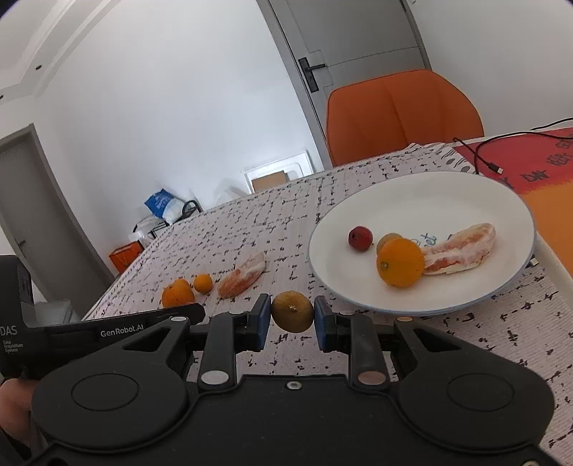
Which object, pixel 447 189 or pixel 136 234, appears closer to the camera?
pixel 447 189

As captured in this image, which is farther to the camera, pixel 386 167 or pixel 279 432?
pixel 386 167

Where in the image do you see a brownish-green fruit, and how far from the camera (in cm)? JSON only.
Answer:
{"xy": [292, 311], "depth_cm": 11.9}

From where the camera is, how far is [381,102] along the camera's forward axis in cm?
68.1

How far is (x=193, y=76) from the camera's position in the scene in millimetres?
1489

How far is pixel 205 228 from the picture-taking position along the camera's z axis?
0.508 metres

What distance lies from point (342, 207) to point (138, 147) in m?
2.103

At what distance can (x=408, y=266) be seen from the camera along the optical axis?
18.4cm

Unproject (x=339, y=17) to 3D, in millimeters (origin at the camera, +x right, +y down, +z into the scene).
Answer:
(271, -1324, 1189)

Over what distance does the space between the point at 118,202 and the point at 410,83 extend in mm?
2412

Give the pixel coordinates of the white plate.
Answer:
(358, 287)

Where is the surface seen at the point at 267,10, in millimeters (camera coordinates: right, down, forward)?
(-166, -1392, 1203)

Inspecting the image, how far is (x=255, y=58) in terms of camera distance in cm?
140.1

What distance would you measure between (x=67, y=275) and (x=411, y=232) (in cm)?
288.3

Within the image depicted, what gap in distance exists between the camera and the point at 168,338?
7.4 cm

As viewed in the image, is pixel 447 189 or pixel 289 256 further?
pixel 289 256

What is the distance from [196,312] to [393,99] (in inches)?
30.21

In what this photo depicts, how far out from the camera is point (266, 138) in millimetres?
1680

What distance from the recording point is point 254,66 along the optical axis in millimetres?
1430
